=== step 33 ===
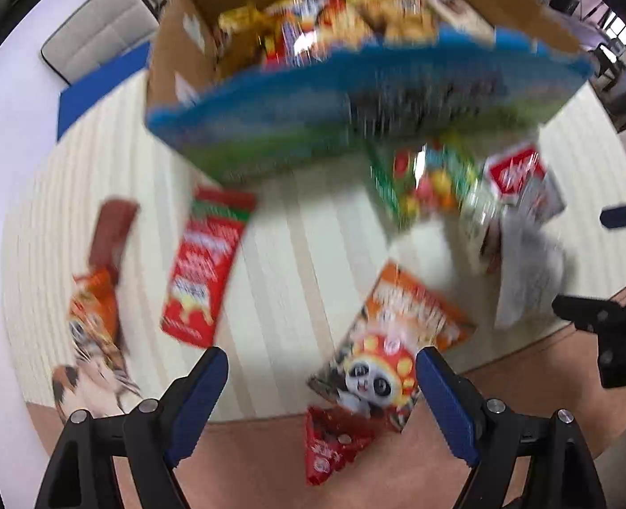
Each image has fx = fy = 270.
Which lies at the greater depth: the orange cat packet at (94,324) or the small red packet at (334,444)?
orange cat packet
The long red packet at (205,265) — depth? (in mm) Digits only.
228
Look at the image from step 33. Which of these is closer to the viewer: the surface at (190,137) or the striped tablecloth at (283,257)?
surface at (190,137)
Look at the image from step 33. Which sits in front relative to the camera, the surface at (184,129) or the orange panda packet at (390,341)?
surface at (184,129)
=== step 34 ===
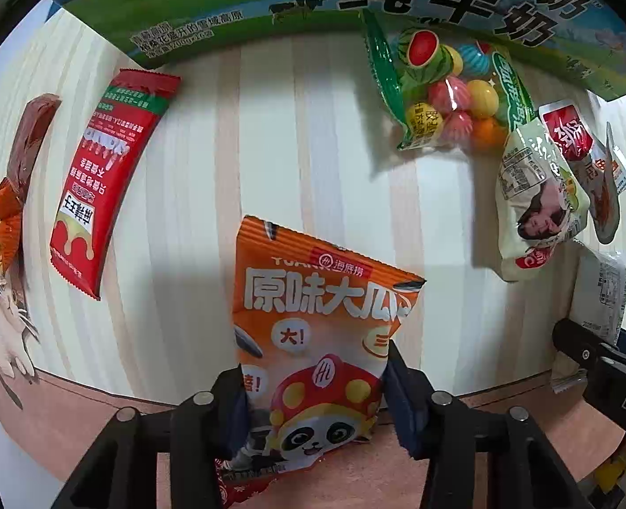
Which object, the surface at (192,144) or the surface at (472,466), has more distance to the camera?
surface at (192,144)
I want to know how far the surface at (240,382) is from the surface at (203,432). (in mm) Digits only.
27
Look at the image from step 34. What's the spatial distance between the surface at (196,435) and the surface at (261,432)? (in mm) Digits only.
34
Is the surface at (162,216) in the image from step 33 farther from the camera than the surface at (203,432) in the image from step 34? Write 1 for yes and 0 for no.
1
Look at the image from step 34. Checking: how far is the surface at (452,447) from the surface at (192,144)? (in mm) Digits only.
221
